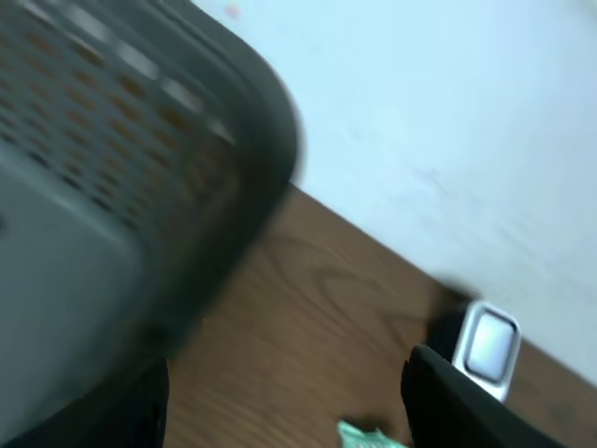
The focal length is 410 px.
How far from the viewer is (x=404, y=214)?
0.54 meters

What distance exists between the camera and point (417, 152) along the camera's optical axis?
0.45 metres

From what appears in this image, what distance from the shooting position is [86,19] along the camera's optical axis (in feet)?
0.77

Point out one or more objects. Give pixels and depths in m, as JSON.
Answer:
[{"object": "grey basket", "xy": [171, 137], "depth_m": 0.274}]

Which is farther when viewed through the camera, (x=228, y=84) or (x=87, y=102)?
(x=87, y=102)

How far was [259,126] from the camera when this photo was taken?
0.742 feet

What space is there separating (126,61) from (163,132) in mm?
50

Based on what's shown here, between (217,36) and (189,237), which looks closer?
(217,36)

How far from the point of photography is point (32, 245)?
1.159 feet

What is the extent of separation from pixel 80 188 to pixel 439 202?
397 mm

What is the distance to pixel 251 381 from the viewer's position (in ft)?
1.42

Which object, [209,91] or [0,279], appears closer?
[209,91]

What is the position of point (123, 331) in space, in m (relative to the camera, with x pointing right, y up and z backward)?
(-0.151, -0.093, -0.342)

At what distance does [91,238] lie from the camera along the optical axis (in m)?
0.38

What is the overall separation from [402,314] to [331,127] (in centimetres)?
27.9

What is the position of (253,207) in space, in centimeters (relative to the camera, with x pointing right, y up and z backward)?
(-2.5, 0.9, -22.1)

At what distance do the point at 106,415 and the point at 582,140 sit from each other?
0.44 meters

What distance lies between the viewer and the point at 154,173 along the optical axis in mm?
309
